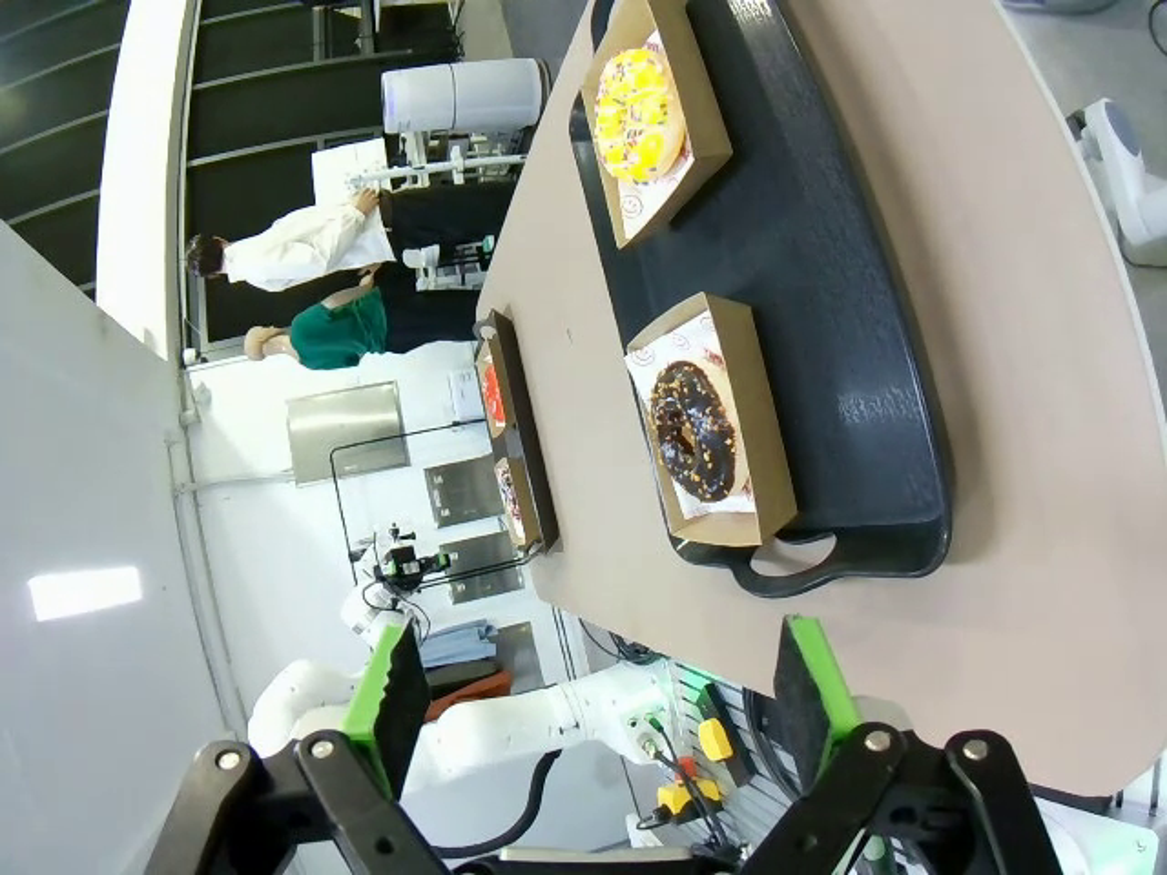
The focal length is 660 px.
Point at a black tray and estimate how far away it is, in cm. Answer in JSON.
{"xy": [775, 236], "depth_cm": 33.7}
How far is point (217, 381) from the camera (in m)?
3.997
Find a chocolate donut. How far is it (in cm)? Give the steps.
Location: (690, 420)
Edge pixels: (671, 363), (717, 500)
Apparent size = sqrt((717 - 671)^2 + (500 - 363)^2) = 145 px
Physical size: about 9.2 cm
Distance = focal length * physical size / apparent size = 660 * 9.2 / 145 = 41.9 cm
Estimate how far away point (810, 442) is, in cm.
34.7
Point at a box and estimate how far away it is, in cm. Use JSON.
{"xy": [706, 126], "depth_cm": 33.7}
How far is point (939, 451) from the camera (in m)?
0.237
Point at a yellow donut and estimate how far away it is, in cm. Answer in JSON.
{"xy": [639, 110], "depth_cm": 37.4}
